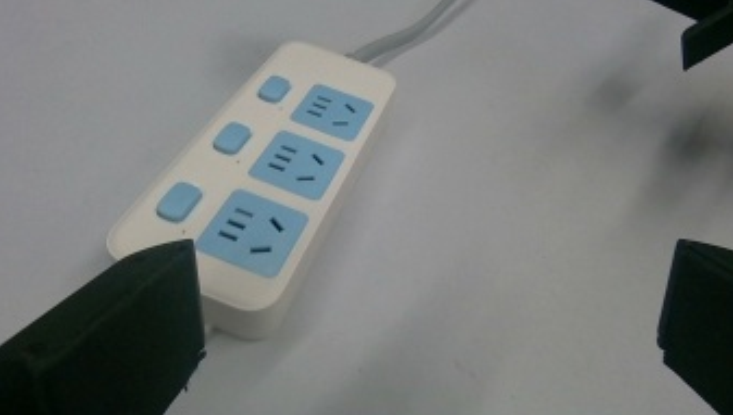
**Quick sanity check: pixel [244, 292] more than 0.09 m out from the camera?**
yep

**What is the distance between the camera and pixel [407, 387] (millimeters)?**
approximately 190 mm

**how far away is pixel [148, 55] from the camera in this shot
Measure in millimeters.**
approximately 296 mm

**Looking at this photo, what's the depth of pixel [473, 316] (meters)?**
approximately 0.216 m

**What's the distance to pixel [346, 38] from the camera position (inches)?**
approximately 13.5 in

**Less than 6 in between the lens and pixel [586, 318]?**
nope

